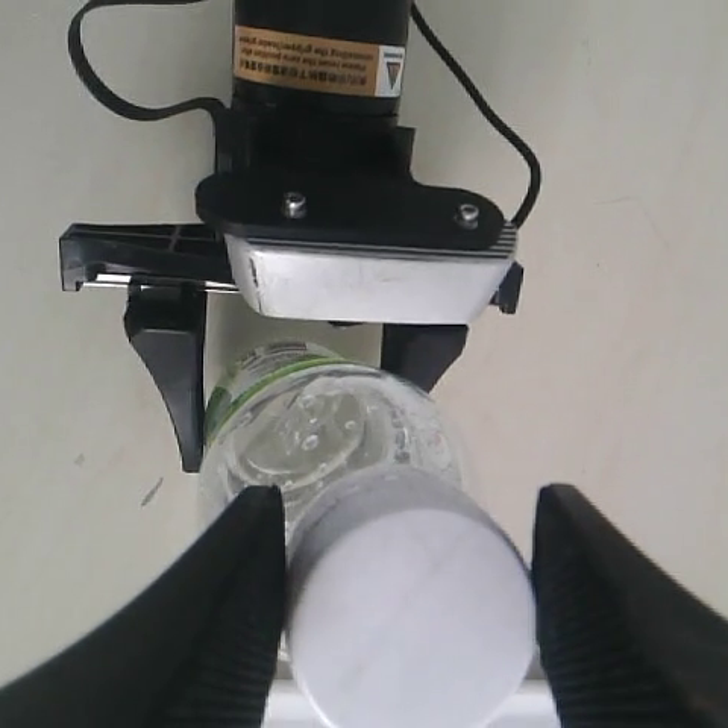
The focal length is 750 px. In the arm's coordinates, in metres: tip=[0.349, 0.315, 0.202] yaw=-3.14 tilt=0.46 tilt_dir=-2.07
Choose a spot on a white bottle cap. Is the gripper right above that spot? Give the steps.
White bottle cap: pixel (410, 621)
Spot straight below the gripper: (412, 544)
Offset right in the image ≈ -0.005 m
Offset up in the image ≈ -0.007 m
Image right, in the arm's axes = (cos(yaw), sin(yaw)) = (cos(-3.14), sin(-3.14)) = (-1.000, -0.002)
Image up, in the arm's axes = (-sin(yaw), cos(yaw)) = (0.002, -1.000)
Move = offset right · image right + offset up · image up = -0.005 · (-1.000, -0.002) + (-0.007) · (0.002, -1.000) = (0.005, 0.007) m
Goal = tip + move = (0.349, 0.315) + (0.005, 0.007) = (0.354, 0.322) m
Length of the move = √(0.005² + 0.007²) = 0.009 m
Lined up (within 0.02 m)? 0.009 < 0.02, so yes
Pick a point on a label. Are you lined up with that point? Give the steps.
Label: pixel (269, 56)
Spot straight below the gripper: (412, 544)
Offset right in the image ≈ -0.018 m
Offset up in the image ≈ 0.124 m
Image right, in the arm's axes = (cos(yaw), sin(yaw)) = (cos(-3.14), sin(-3.14)) = (-1.000, -0.002)
Image up, in the arm's axes = (-sin(yaw), cos(yaw)) = (0.002, -1.000)
Move = offset right · image right + offset up · image up = -0.018 · (-1.000, -0.002) + 0.124 · (0.002, -1.000) = (0.018, -0.124) m
Goal = tip + move = (0.349, 0.315) + (0.018, -0.124) = (0.367, 0.191) m
Length of the move = √(0.018² + (-0.124)²) = 0.125 m
Lined up (within 0.02 m)? 0.125 ≥ 0.02, so no
